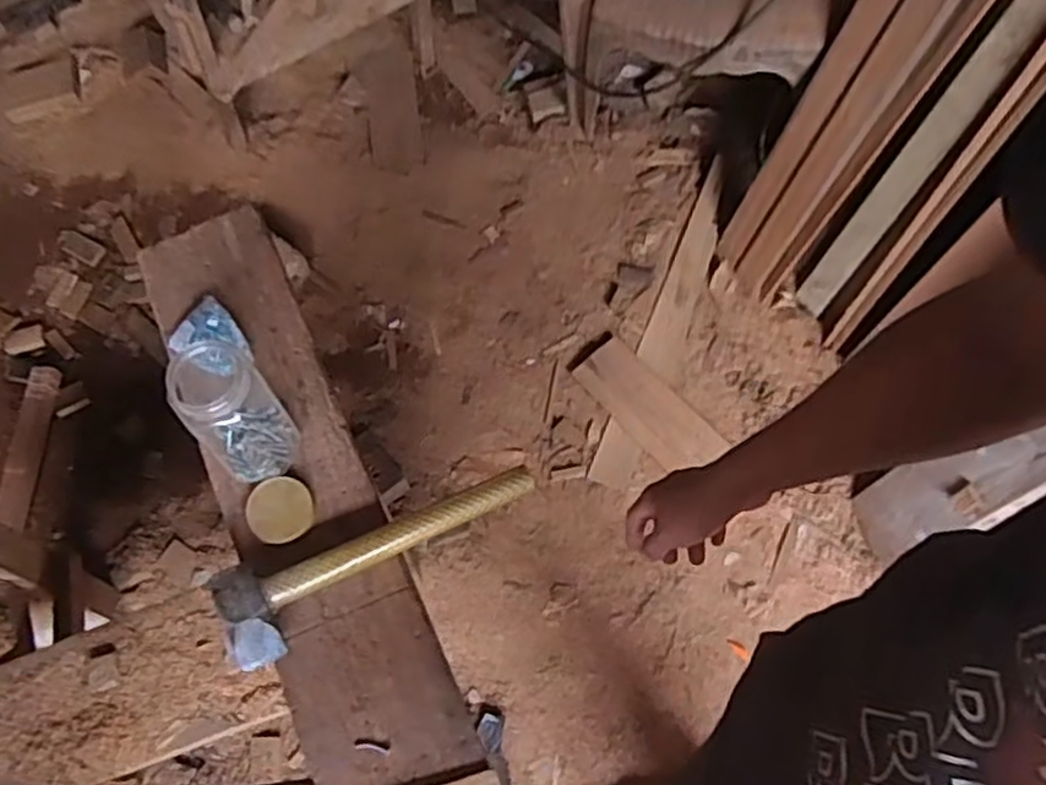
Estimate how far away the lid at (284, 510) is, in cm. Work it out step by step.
Edges: (243, 510), (316, 510)
Actual size across the view ≈ 6.7 cm
Size in the image = 316 - 243 = 73 px
Focal length ≈ 810 px
Depth = focal length × actual size / size in the image = 810 × 6.7 / 73 = 74.3 cm
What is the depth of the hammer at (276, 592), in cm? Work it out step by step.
Edges: (211, 598), (535, 483)
Actual size across the view ≈ 30.3 cm
Size in the image = √((535 - 211)² + (598 - 483)²) = 344 px
Depth = focal length × actual size / size in the image = 810 × 30.3 / 344 = 71.3 cm
